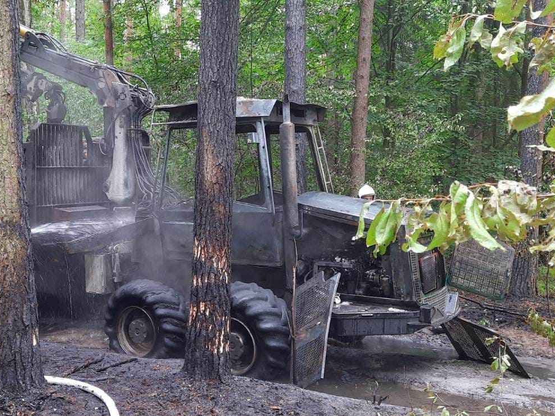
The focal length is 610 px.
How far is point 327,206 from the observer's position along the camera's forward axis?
6560 millimetres

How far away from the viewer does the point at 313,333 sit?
552cm

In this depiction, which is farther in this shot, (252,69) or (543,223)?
(252,69)

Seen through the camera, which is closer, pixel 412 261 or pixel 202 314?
pixel 202 314

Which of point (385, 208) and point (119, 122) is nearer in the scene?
point (385, 208)

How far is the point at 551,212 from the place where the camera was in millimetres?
1823

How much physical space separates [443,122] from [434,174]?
46.0 inches

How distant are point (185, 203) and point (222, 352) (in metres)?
2.71

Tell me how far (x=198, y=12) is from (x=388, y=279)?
11.9m

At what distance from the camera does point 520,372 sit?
21.7 ft

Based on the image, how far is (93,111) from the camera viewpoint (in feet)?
52.6

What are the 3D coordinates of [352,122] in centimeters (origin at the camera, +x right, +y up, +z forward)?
(135, 155, 1123)

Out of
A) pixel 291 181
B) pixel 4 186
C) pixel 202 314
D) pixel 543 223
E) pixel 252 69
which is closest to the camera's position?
pixel 543 223

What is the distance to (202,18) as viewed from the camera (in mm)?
4995

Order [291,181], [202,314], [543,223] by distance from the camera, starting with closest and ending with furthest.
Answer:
1. [543,223]
2. [202,314]
3. [291,181]

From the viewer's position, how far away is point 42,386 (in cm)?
444

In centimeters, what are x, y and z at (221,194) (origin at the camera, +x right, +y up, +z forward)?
(-45, 11, 491)

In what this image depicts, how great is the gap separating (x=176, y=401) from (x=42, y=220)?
480 centimetres

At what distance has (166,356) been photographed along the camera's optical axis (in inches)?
249

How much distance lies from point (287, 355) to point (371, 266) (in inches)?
53.2

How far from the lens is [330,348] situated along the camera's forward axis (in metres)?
7.56

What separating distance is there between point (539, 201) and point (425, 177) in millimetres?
10651

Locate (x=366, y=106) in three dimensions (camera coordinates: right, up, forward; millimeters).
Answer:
(1568, 1813, 11027)
